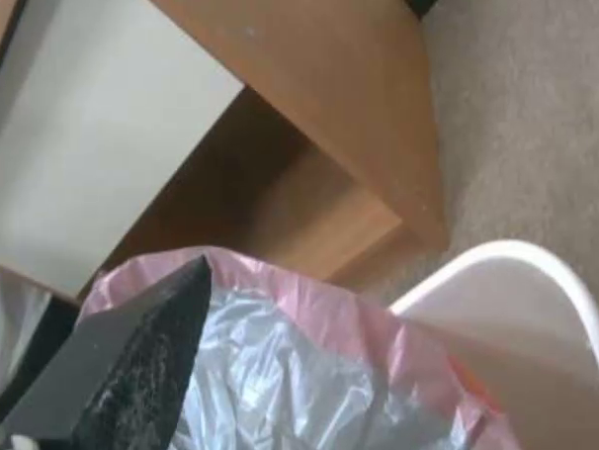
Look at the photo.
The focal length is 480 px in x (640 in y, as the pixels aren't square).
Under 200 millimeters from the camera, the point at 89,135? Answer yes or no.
No
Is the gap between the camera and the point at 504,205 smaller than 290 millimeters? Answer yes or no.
No
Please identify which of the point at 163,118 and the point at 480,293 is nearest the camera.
The point at 480,293
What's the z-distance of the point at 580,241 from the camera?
Around 441 millimeters
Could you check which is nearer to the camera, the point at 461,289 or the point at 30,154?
The point at 461,289
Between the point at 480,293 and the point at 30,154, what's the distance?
Around 446 millimeters
